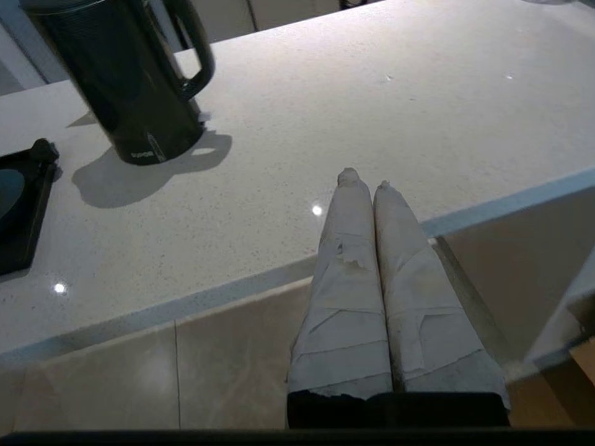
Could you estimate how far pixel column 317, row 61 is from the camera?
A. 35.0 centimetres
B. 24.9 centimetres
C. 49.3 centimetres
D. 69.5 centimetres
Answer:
D. 69.5 centimetres
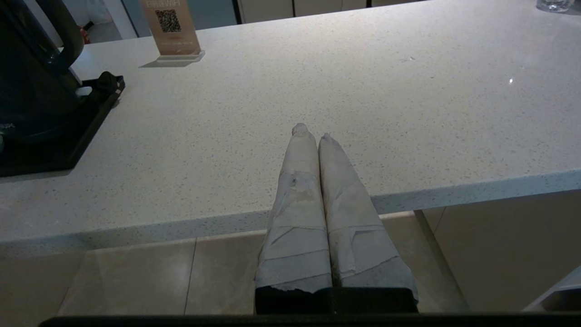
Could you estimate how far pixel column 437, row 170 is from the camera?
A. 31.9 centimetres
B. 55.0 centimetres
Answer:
A. 31.9 centimetres
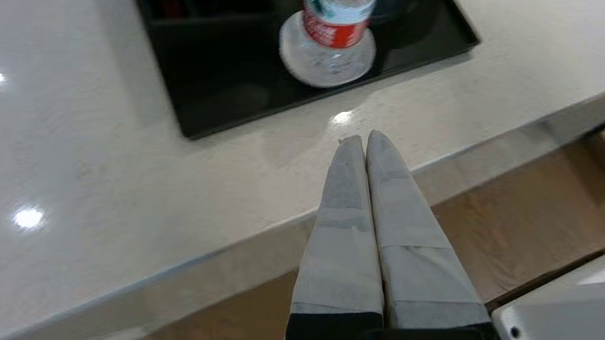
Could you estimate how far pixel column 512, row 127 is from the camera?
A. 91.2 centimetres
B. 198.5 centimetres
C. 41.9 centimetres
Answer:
C. 41.9 centimetres
